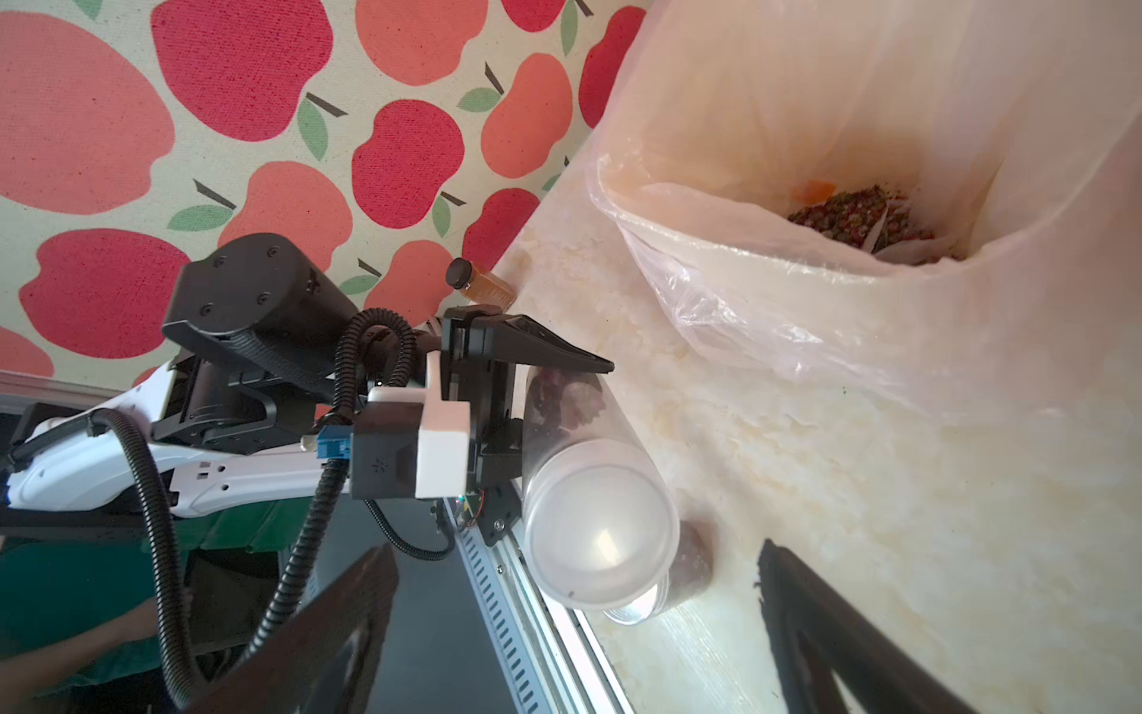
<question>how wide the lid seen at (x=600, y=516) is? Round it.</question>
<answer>5 cm</answer>
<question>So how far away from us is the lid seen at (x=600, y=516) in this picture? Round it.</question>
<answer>13 cm</answer>
